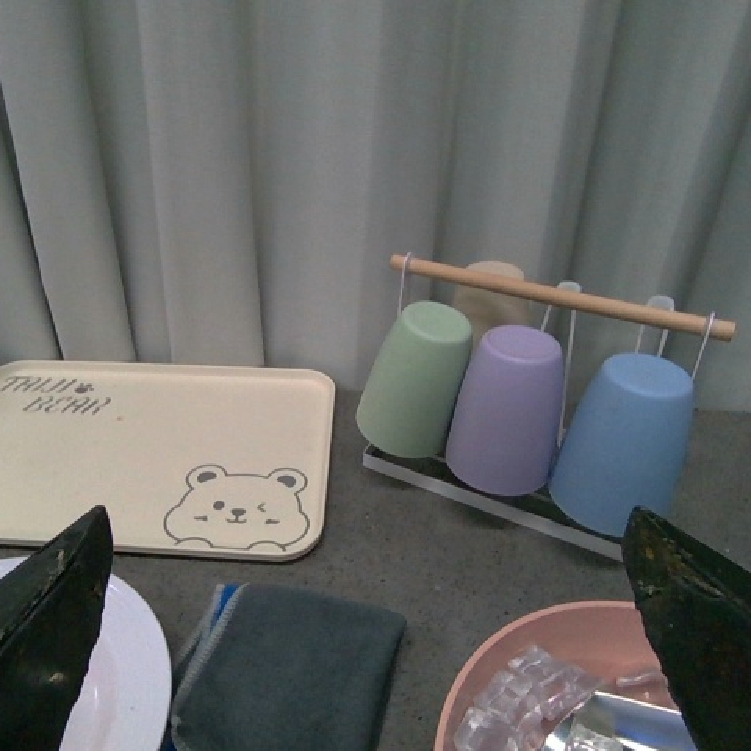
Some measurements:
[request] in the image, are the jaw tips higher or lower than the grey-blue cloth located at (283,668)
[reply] In the image, the jaw tips appear higher than the grey-blue cloth located at (283,668).
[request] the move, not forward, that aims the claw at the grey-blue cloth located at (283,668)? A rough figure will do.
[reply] Relative to where the gripper currently aims, the grey-blue cloth lies 0.02 m to the left and 0.26 m down.
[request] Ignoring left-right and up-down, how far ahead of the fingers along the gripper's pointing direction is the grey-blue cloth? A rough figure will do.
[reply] The forward distance from the fingertips along the tool axis to the grey-blue cloth is 0.16 m.
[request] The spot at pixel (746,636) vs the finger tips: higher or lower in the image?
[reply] In the image, the spot at pixel (746,636) appears lower than the finger tips.
